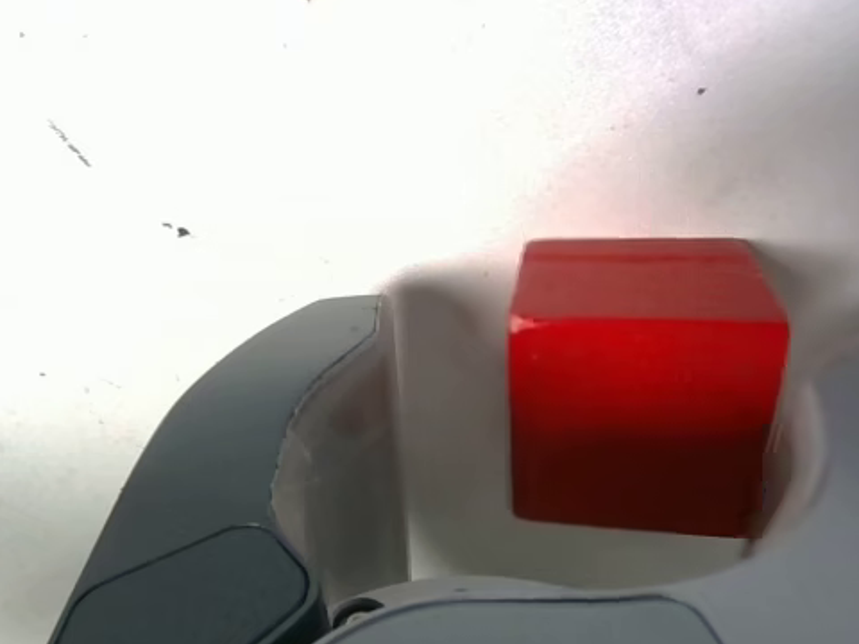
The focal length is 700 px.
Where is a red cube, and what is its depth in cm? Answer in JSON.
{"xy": [650, 340], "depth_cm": 10.2}
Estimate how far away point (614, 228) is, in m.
0.136
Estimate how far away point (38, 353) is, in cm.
19.0
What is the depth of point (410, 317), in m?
0.156
